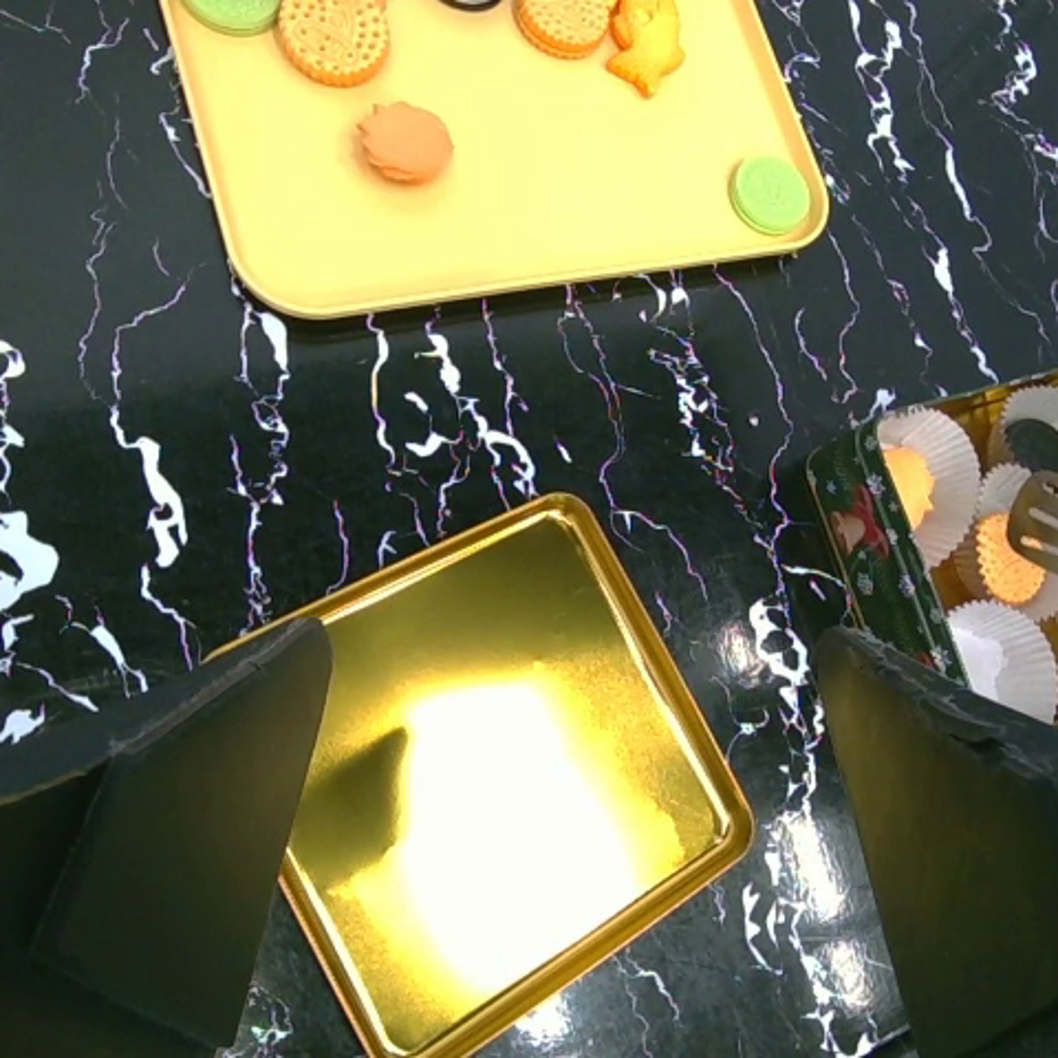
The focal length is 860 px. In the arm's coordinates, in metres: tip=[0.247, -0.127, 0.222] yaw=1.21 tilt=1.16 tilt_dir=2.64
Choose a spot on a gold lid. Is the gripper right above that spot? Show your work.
Gold lid: pixel (519, 838)
Spot straight below the gripper: (412, 720)
Offset right in the image ≈ 0.046 m
Offset up in the image ≈ -0.045 m
Image right, in the arm's axes = (cos(yaw), sin(yaw)) = (cos(1.21), sin(1.21)) = (0.353, 0.936)
Image up, in the arm's axes = (-sin(yaw), cos(yaw)) = (-0.936, 0.353)
Move = offset right * image right + offset up * image up = 0.046 * (0.353, 0.936) + (-0.045) * (-0.936, 0.353) = (0.058, 0.027) m
New position = tip + move = (0.247, -0.127) + (0.058, 0.027) = (0.305, -0.100) m
Distance to move = sqrt(0.058^2 + 0.027^2) = 0.064 m
Lined up (within 0.02 m)? 0.064 >= 0.02, so no
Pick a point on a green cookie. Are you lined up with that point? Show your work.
Green cookie: pixel (770, 192)
Spot straight below the gripper: (412, 720)
Offset right in the image ≈ 0.166 m
Offset up in the image ≈ 0.279 m
Image right, in the arm's axes = (cos(yaw), sin(yaw)) = (cos(1.21), sin(1.21)) = (0.353, 0.936)
Image up, in the arm's axes = (-sin(yaw), cos(yaw)) = (-0.936, 0.353)
Move = offset right * image right + offset up * image up = 0.166 * (0.353, 0.936) + 0.279 * (-0.936, 0.353) = (-0.203, 0.254) m
New position = tip + move = (0.247, -0.127) + (-0.203, 0.254) = (0.044, 0.127) m
Distance to move = sqrt((-0.203)^2 + 0.254^2) = 0.325 m
Lined up (within 0.02 m)? 0.325 >= 0.02, so no
